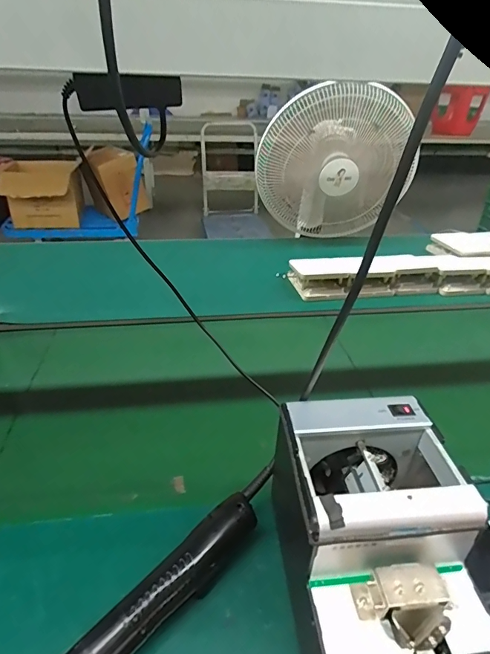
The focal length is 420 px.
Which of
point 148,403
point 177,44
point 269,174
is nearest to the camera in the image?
point 177,44

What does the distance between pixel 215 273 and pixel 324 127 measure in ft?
1.492

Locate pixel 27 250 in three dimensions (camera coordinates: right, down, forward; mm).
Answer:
(-511, -180, 987)

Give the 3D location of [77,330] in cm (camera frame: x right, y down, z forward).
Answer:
(-30.5, 0.6, 76.6)

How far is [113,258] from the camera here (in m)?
1.065

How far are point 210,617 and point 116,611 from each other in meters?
0.081

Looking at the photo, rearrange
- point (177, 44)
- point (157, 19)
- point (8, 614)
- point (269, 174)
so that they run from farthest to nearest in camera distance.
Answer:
point (269, 174) > point (8, 614) > point (177, 44) > point (157, 19)

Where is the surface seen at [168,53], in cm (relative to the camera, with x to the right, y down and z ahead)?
(-5.0, -18.1, 27.8)

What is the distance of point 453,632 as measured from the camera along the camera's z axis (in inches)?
11.34

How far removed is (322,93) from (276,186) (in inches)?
10.18

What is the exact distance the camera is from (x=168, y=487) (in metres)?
0.485

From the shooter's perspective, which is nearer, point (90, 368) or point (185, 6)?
point (185, 6)

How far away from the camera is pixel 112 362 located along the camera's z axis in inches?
26.35

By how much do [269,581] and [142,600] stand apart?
4.60 inches

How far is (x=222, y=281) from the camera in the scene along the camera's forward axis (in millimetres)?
1152

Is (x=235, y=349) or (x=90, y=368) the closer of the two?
(x=90, y=368)

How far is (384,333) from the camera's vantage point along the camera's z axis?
0.886m

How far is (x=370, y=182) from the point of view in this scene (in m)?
1.068

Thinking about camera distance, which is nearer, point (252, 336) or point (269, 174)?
point (252, 336)

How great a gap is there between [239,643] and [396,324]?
2.243 ft

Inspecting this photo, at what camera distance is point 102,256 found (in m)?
1.050

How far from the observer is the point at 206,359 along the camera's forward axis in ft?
2.403

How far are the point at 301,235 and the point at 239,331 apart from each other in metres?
0.560
